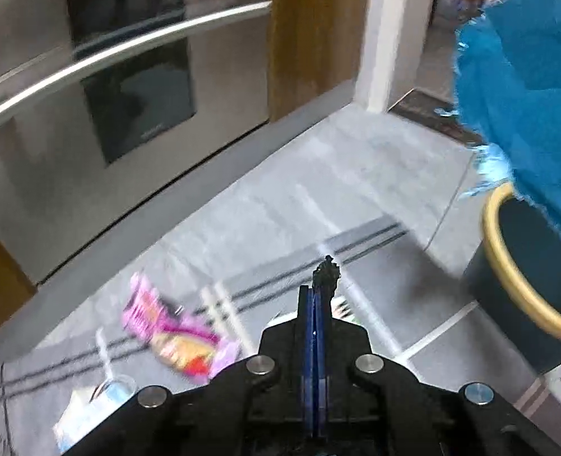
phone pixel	Not in view
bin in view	True
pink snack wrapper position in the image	(172,334)
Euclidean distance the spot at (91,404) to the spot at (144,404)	20.9 centimeters
